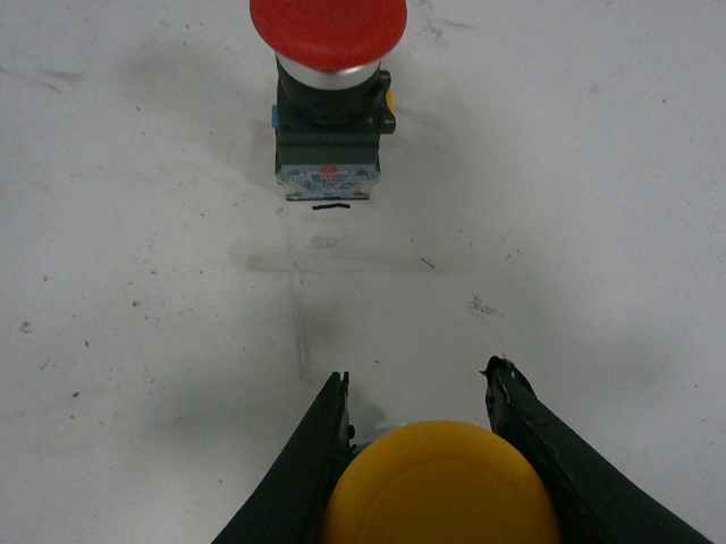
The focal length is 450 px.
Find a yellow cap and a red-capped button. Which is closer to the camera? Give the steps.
Yellow cap: pixel (437, 482), depth ≈ 6.9 cm
Red-capped button: pixel (323, 34), depth ≈ 11.0 cm
Depths: 6.9 < 11.0
Answer: yellow cap
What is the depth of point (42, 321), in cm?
15.3
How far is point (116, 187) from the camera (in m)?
0.171
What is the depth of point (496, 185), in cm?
18.6
